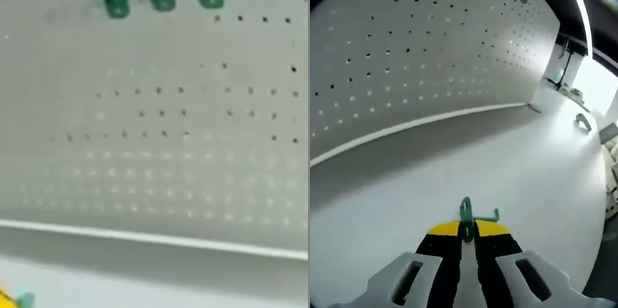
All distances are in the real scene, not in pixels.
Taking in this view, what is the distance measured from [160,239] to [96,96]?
0.208 metres

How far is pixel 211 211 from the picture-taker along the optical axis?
15.66 inches

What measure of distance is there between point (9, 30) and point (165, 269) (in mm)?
366

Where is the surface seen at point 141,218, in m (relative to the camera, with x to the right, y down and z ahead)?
(-0.017, 0.088, 0.428)

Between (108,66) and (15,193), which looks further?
(15,193)

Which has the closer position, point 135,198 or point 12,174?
point 135,198

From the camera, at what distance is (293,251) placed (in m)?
0.383

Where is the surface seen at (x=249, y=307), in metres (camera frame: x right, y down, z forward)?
(0.113, 0.152, 0.308)

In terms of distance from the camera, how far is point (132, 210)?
0.426 metres

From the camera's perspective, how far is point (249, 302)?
0.314 m

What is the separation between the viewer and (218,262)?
383 mm

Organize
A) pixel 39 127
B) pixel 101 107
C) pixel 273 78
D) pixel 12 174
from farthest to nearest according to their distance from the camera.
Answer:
pixel 12 174 → pixel 39 127 → pixel 101 107 → pixel 273 78

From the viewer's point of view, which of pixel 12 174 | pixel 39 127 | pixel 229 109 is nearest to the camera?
pixel 229 109

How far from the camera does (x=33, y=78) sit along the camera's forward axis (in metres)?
0.390

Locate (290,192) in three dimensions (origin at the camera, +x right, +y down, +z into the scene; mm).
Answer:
(169, 33, 361)

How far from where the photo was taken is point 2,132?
434mm

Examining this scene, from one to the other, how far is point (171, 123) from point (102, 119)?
0.085 meters

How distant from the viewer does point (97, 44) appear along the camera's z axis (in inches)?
14.06

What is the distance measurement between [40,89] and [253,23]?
273mm

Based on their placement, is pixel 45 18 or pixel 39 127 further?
pixel 39 127

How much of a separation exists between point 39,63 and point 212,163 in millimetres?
244

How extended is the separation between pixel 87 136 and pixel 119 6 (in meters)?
0.173

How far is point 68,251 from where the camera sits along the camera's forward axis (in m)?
0.418
